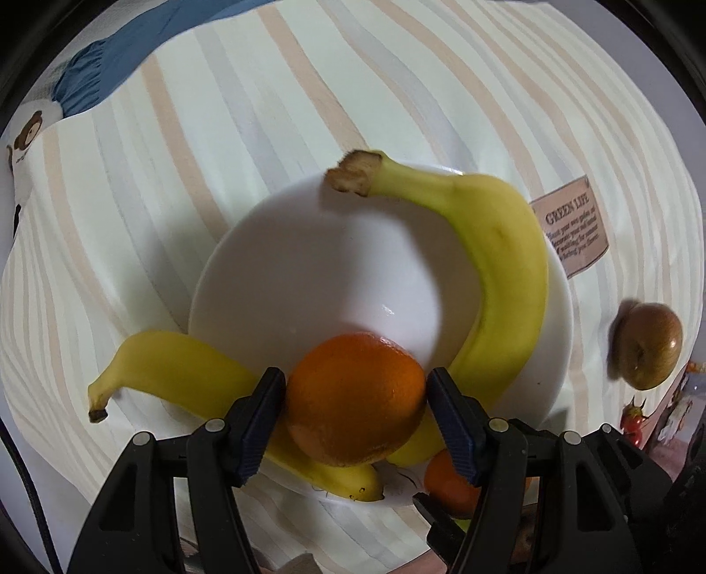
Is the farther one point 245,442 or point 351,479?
point 351,479

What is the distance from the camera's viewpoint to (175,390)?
10.1 cm

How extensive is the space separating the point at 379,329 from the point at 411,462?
0.086 m

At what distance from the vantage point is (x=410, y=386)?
9.3cm

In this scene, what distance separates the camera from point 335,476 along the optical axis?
12.7 cm

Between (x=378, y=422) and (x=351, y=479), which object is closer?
(x=378, y=422)

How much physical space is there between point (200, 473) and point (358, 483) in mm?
118

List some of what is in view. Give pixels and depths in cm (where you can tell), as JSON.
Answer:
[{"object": "orange", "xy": [353, 398], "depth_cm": 8.6}, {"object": "blue cloth", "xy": [115, 62]}, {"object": "banana", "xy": [177, 375]}, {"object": "white plate", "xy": [283, 274]}, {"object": "striped tablecloth", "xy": [185, 186]}, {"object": "printed label", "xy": [574, 225]}]

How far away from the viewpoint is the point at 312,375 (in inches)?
3.63

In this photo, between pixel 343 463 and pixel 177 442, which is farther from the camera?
pixel 343 463

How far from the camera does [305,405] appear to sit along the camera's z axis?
3.58 inches

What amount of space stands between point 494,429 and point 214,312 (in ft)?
0.407

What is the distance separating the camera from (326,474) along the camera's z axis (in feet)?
0.411

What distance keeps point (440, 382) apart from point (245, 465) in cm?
7.2

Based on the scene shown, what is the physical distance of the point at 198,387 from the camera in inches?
4.09

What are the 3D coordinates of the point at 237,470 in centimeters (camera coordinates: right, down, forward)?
(-3.0, 4.6, 5.6)

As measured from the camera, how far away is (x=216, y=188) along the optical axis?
0.116 m

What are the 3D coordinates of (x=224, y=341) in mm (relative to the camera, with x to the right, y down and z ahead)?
(-62, 21, 120)
